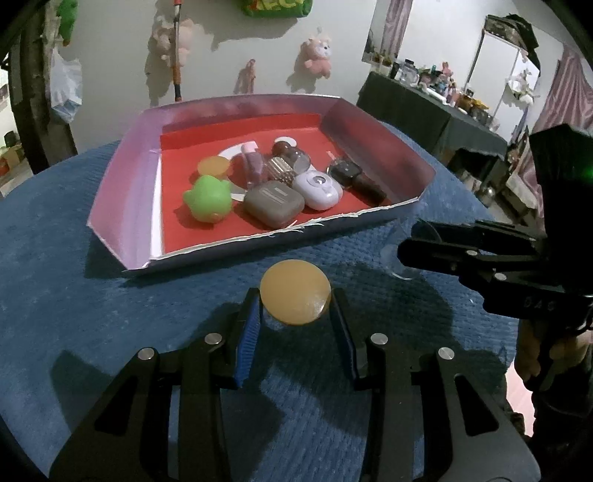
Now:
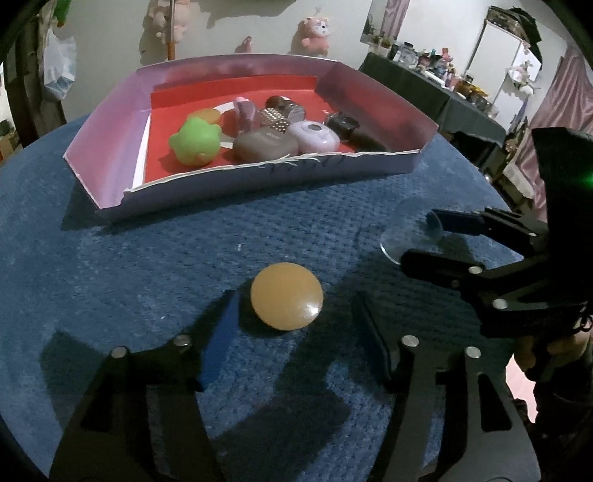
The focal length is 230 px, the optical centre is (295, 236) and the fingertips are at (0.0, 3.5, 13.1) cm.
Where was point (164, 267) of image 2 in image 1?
[189, 321]
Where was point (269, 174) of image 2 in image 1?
[278, 239]
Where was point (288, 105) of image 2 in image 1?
[294, 153]
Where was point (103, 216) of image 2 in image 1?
[129, 273]
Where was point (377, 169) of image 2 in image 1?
[378, 219]
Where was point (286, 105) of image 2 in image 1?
[292, 153]
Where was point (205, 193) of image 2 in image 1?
[221, 255]
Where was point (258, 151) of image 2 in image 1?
[267, 208]
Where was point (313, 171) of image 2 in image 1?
[317, 231]
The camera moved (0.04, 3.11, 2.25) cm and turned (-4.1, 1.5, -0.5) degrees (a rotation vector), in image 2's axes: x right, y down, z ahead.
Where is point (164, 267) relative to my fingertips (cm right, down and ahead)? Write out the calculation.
Same point in image 1: (189, 321)
Lens distortion: too large to triangulate
Depth ≈ 12.5 cm
Right of the camera ≈ -8.2 cm
Down from the camera ≈ 1.9 cm
From the fingertips = (right, down, depth) - fingertips = (-8.2, 1.9, 12.5) - (0.0, 3.5, 13.1) = (-8.2, -1.6, -0.6) cm
Between the fingers? no
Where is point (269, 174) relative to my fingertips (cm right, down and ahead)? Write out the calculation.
Same point in image 1: (278, 239)
Lens distortion: small
Corrected for the turn = (278, 239) rotated by (4.1, -1.5, 0.5) degrees = (272, 222)
Shift in y = 222 - 174 = 48 px
Pixels from centre = 222 - 236 = -14 px
Depth = (focal length · move down - pixels from centre · move ahead) / shift = (230 · 3.11 - (-14) · 2.25) / 48 = (715.3 - (-31.5)) / 48 = 746.8 / 48 = 15.6 cm
Right of the camera ≈ -1.8 cm
Down from the camera ≈ -4.4 cm
From the fingertips = (right, down, depth) - fingertips = (-1.8, -4.4, 15.6) - (0.0, 3.5, 13.1) = (-1.8, -7.9, 2.5) cm
Between the fingers? no
